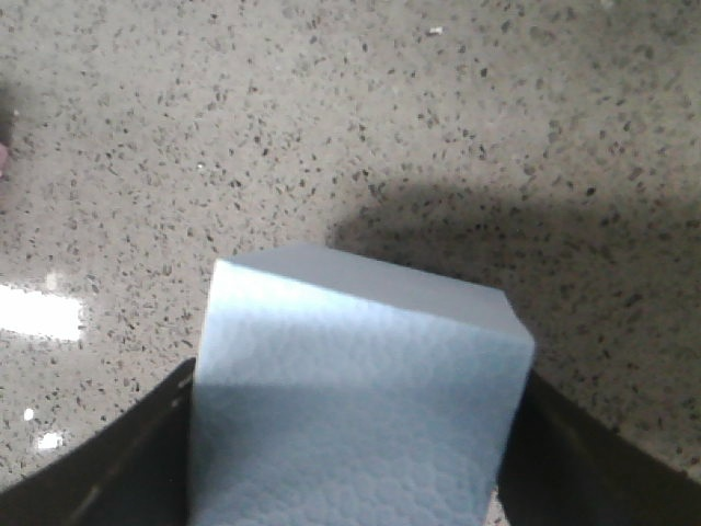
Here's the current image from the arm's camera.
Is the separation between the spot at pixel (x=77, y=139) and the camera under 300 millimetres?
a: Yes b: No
a: Yes

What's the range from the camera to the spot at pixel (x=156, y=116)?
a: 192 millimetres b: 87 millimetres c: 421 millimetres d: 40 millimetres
a: 192 millimetres

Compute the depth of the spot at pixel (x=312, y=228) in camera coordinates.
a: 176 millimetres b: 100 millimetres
a: 176 millimetres

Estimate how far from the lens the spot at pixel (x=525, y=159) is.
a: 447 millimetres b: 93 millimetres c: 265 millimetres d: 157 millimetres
d: 157 millimetres

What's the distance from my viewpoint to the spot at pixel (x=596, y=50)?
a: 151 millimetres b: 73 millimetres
a: 151 millimetres

